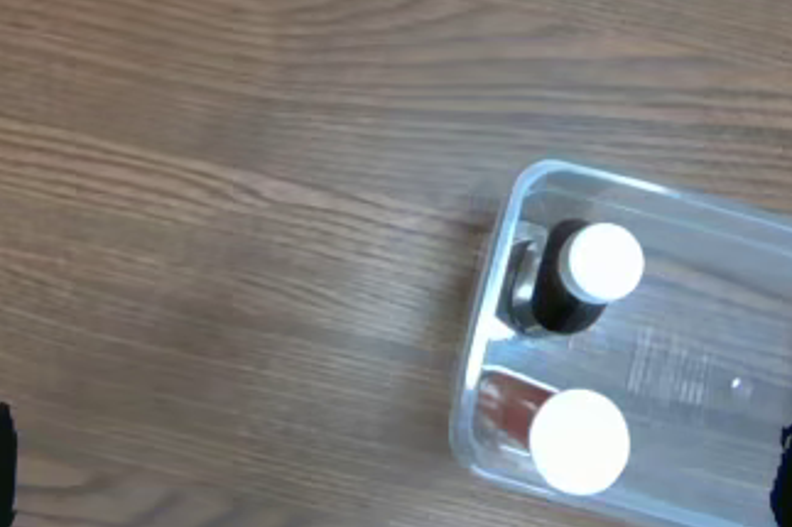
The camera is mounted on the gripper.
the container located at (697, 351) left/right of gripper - Right.
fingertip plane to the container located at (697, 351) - 262mm.
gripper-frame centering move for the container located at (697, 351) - 161mm to the right and 200mm down.
